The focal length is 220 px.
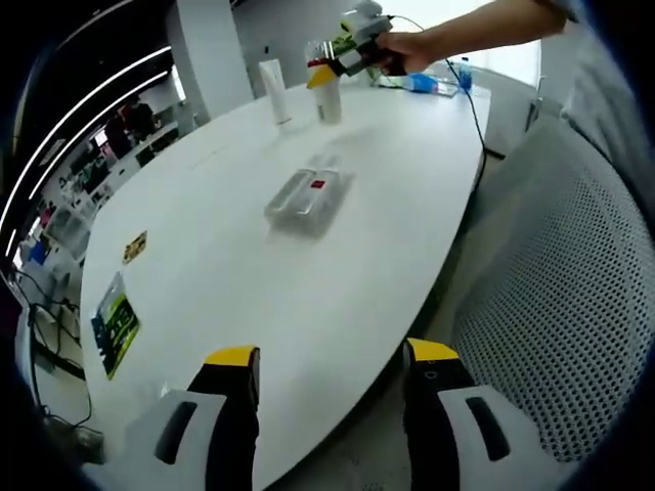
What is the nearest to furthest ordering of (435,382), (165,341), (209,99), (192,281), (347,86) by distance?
(435,382) → (165,341) → (192,281) → (347,86) → (209,99)

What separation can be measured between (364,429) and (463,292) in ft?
0.462

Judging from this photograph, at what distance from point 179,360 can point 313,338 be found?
0.139 m

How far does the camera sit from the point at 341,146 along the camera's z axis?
14.21 inches

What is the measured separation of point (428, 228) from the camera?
8.40 inches

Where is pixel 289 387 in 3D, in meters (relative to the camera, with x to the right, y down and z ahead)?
(-0.031, 0.105, 0.135)

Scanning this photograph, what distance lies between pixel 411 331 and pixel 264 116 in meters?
0.772

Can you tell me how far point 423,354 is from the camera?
0.087 metres

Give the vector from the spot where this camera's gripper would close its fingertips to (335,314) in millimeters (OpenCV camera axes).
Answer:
(6, 5, 45)

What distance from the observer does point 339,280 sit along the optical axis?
190mm

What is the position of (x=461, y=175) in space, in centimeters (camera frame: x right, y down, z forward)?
(19.2, -10.4, 26.9)

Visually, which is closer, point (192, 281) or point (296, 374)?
point (296, 374)

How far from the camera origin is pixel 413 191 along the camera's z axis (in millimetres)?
254

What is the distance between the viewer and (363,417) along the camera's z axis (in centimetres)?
11.7

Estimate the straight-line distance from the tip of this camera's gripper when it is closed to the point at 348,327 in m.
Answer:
0.042

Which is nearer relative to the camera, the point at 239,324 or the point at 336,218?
the point at 239,324

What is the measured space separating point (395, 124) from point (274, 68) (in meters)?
0.292

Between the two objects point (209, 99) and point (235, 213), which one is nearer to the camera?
point (235, 213)

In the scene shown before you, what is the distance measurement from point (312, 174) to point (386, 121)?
1.023 ft

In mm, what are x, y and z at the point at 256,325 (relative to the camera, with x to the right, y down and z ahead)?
(-64, 69, 171)

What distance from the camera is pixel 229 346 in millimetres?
159

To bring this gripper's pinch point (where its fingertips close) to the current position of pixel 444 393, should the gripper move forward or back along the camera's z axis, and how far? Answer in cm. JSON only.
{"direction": "back", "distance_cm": 6.8}

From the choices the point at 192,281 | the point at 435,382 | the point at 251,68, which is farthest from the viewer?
the point at 251,68

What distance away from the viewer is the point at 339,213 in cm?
24.5

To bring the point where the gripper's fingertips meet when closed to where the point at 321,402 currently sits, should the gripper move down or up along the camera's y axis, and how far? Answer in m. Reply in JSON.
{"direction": "down", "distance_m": 0.061}

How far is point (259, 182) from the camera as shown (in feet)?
1.050

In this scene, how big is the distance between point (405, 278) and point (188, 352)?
215 millimetres
